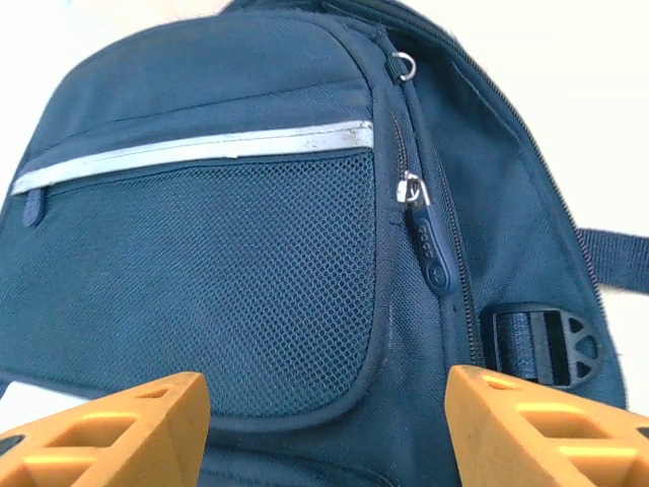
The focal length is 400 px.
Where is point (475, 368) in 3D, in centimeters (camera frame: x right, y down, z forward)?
(3.4, 2.8, 8.7)

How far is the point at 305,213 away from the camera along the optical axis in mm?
139

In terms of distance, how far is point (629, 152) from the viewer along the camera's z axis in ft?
0.57

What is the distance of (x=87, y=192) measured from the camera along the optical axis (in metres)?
0.21

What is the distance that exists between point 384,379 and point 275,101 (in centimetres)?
11.0

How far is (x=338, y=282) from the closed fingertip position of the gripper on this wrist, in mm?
41

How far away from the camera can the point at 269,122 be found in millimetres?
152

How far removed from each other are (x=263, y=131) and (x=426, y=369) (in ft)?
0.34

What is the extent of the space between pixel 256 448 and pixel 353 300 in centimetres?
6.4

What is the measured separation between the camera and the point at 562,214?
0.509 feet

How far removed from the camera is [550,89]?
0.20 m

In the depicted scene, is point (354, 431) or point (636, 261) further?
point (636, 261)

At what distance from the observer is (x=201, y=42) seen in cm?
17.6

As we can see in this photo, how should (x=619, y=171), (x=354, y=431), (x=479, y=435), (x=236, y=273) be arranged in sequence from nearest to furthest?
(x=479, y=435), (x=354, y=431), (x=236, y=273), (x=619, y=171)

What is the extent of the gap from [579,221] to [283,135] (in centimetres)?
13.9

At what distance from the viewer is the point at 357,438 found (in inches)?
5.03

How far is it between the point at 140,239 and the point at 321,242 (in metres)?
0.09

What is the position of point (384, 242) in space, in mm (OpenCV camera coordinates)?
(21, 1, 128)

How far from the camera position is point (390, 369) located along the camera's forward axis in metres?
0.13

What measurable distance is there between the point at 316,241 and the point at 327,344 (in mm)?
34

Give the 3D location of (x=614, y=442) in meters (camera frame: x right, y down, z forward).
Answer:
(0.044, 0.030, 0.059)

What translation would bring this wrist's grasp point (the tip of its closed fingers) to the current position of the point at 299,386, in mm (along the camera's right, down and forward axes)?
(-7, 12, 33)

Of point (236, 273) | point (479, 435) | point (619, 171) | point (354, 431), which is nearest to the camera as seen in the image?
point (479, 435)

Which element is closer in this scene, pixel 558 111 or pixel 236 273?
pixel 236 273

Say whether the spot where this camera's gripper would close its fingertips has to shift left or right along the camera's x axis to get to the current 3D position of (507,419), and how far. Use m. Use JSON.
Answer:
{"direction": "right", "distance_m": 0.031}

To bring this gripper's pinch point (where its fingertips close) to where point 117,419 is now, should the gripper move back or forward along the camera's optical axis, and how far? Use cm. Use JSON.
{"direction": "back", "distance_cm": 2.2}

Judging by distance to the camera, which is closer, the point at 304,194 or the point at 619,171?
the point at 304,194
